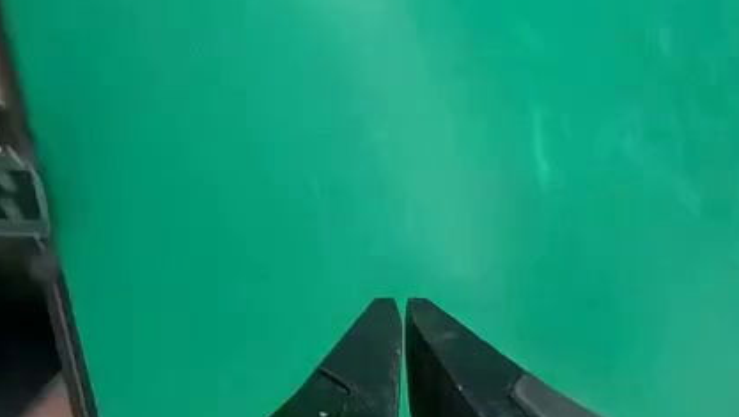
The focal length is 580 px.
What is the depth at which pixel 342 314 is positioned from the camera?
0.292 meters

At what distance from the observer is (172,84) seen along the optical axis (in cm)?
34.5

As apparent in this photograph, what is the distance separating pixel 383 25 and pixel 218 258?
153 millimetres

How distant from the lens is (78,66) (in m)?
0.368

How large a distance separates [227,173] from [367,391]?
0.271 m

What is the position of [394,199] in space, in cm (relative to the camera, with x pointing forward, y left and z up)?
(29.3, -1.2, 0.4)

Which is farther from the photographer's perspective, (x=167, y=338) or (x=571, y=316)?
(x=167, y=338)

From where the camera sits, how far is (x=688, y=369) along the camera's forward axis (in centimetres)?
24.3

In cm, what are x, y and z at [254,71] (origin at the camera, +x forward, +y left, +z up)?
(32.9, 6.5, 7.7)

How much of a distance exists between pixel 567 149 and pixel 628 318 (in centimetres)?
8.0

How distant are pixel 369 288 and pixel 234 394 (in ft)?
0.308

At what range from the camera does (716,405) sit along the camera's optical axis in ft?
0.781

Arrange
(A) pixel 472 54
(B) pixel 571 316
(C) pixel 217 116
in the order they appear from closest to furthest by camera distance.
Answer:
(B) pixel 571 316 < (A) pixel 472 54 < (C) pixel 217 116

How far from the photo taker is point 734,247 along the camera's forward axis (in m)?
0.245

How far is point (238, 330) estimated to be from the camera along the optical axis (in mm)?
308

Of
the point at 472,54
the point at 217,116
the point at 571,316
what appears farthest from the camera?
the point at 217,116

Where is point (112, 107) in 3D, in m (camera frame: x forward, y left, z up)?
(0.355, 0.158, 0.062)

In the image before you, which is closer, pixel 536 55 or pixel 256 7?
pixel 536 55

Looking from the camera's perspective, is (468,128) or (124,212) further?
(124,212)

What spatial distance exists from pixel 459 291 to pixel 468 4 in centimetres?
14.4

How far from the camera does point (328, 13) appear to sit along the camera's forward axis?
32.1 centimetres

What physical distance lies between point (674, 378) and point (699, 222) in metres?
0.067

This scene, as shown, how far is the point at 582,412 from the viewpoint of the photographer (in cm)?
6.5
